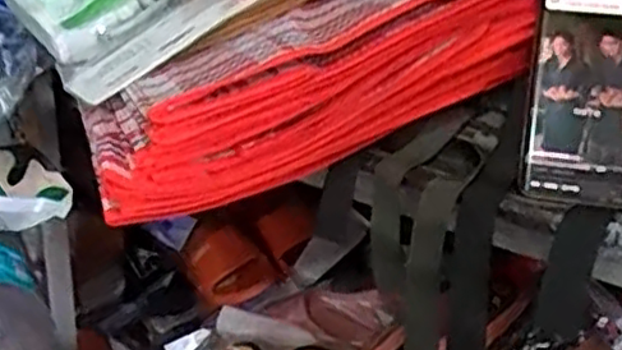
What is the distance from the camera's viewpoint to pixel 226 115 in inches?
18.62

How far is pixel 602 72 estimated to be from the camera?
1.680 ft

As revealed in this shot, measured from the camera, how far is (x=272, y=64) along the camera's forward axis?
0.472 m

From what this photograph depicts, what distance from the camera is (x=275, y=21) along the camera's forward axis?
0.541 metres

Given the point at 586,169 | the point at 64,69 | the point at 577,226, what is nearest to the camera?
the point at 577,226

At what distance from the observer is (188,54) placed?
1.808 ft

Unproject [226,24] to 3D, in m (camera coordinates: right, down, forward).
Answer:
(-0.061, -0.109, 0.561)

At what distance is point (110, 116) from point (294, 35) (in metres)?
0.140

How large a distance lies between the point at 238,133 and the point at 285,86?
42 millimetres

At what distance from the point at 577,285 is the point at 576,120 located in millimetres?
121

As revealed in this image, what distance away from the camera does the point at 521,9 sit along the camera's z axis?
21.09 inches

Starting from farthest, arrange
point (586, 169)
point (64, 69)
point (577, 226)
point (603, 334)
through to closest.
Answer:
point (603, 334)
point (64, 69)
point (586, 169)
point (577, 226)

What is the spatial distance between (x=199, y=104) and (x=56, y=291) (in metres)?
0.497

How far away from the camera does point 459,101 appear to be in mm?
554

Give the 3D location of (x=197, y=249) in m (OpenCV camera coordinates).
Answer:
(-0.167, 0.110, 1.138)

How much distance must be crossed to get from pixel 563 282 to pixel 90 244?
0.935 metres

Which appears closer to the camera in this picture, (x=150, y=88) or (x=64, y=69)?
(x=150, y=88)

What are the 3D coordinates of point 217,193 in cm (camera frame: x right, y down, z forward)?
(-6.2, 1.2, 51.6)

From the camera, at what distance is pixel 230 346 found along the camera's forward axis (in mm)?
811

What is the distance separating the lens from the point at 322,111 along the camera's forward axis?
0.509 metres

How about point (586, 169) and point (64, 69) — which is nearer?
point (586, 169)

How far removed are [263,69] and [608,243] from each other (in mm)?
223

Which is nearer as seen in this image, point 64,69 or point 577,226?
point 577,226
